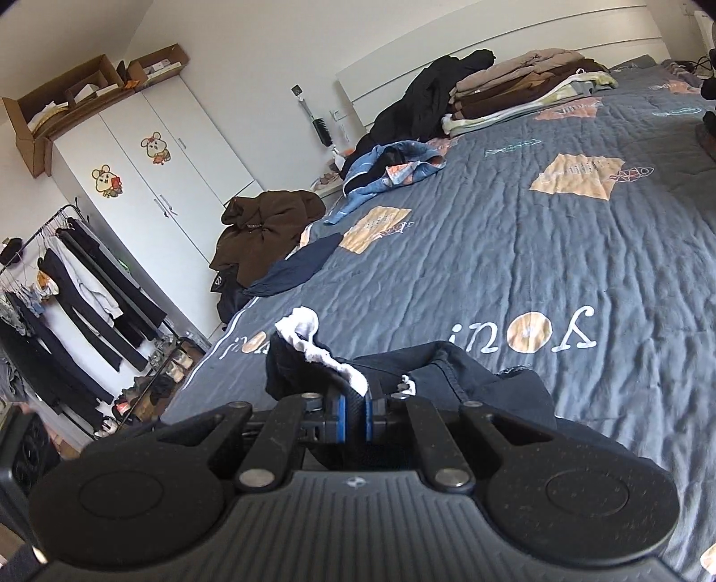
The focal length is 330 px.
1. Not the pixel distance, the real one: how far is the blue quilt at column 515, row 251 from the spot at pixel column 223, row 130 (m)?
The straight-line distance between the blue quilt at column 515, row 251 and the spot at pixel column 223, row 130 is 2.54 metres.
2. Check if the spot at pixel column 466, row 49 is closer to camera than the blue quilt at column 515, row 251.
no
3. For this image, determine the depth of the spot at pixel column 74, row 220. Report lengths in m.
The camera is separated from the spot at pixel column 74, row 220 by 1.48 metres.
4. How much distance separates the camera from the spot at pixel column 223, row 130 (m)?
The depth of the spot at pixel column 223, row 130 is 2.25 metres.
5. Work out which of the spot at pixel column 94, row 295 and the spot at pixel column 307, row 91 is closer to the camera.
Measured from the camera, the closer of the spot at pixel column 94, row 295 and the spot at pixel column 307, row 91 is the spot at pixel column 94, row 295.
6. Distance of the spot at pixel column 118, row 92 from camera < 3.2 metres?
yes
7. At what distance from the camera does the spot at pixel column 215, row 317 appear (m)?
The estimated depth of the spot at pixel column 215, row 317 from the camera is 2.17 metres.
